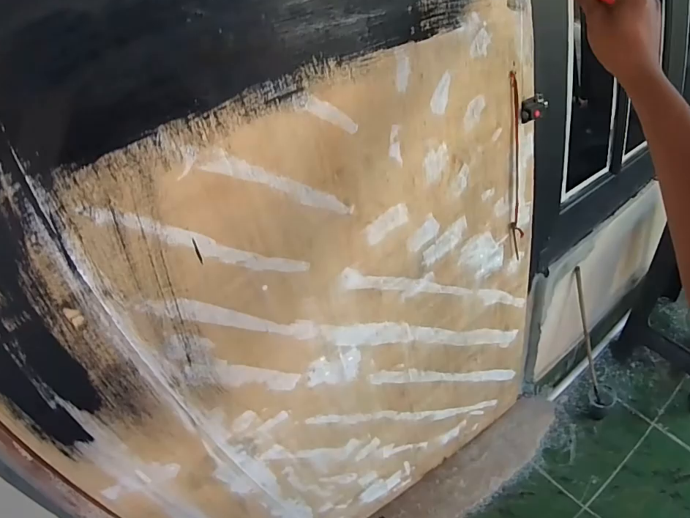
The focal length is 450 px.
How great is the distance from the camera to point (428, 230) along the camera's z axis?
0.597 metres

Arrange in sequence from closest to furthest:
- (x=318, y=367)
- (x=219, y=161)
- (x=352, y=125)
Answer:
(x=219, y=161) < (x=352, y=125) < (x=318, y=367)

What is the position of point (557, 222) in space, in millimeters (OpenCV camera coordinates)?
(413, -73, 809)

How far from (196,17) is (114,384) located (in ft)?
1.221

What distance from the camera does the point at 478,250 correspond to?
68.1cm

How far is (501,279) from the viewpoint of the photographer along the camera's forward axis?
0.757 meters

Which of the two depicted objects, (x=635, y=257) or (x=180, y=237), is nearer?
(x=180, y=237)

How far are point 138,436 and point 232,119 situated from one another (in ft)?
1.258

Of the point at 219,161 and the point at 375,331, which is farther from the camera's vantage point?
the point at 375,331

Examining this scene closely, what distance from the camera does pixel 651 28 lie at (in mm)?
309

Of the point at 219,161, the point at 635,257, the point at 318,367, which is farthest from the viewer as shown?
the point at 635,257

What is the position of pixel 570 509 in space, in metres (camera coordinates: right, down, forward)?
(0.521, 0.599, 0.854)

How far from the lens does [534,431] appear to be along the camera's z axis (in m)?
1.029

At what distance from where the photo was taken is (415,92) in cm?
48.0

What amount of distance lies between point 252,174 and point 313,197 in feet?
0.255

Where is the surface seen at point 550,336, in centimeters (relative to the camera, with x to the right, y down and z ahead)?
(48.8, 18.7, 99.0)

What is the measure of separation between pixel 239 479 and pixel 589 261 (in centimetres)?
84.7

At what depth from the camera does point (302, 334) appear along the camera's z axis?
556 millimetres

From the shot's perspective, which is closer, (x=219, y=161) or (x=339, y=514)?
(x=219, y=161)

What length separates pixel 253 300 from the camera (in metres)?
0.491

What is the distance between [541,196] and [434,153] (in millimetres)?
323

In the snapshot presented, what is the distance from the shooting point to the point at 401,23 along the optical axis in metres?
0.425

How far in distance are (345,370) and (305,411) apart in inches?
3.47
